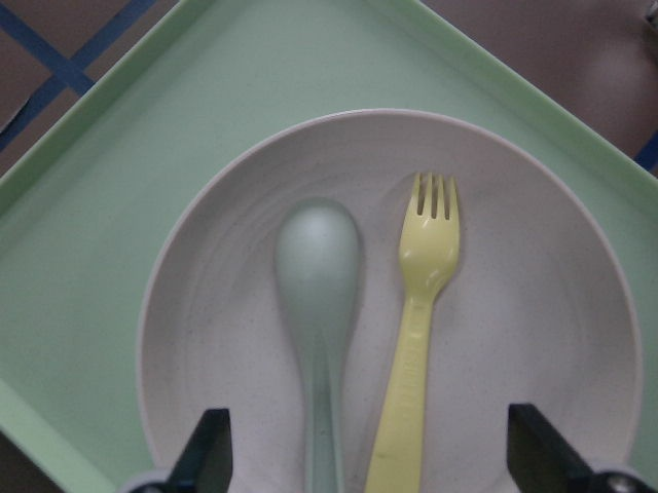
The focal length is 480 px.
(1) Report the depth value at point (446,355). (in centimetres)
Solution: 21.0 centimetres.
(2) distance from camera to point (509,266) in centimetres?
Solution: 21.4 centimetres.
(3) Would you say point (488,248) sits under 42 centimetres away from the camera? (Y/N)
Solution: Y.
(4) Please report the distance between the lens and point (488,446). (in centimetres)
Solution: 20.3 centimetres.
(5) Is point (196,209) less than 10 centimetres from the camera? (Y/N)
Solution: N.
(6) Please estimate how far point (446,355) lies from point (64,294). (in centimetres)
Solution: 17.1 centimetres.
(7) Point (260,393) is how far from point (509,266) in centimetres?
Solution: 12.3 centimetres.
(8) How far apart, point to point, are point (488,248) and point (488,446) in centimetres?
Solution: 8.6 centimetres.
